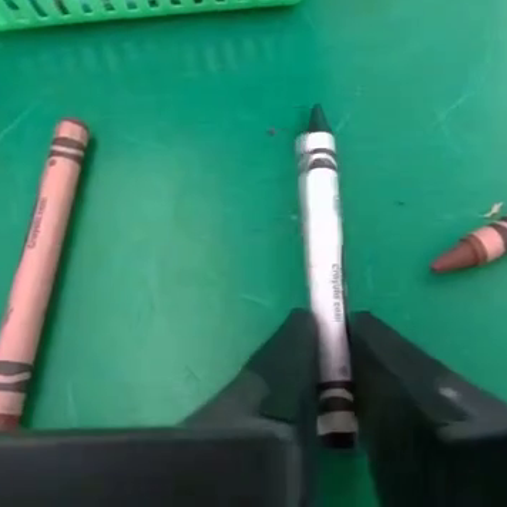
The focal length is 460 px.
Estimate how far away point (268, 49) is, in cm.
14.2
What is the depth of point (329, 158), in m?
0.120
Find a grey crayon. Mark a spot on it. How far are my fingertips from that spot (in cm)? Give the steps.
Where the fingertips would meet: at (333, 335), depth ≈ 11.0 cm
Grey crayon: at (323, 221), depth ≈ 11.4 cm
Ahead = object depth − fingertip depth = 11.4 − 11.0 = 0.4 cm
Right of the fingertips ≈ -0.2 cm
Down from the fingertips ≈ -2.7 cm
Total distance = √(ahead² + right² + down²) = √(0.4² + (-0.2)² + (-2.7)²) = 2.7 cm
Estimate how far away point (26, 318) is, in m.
0.109
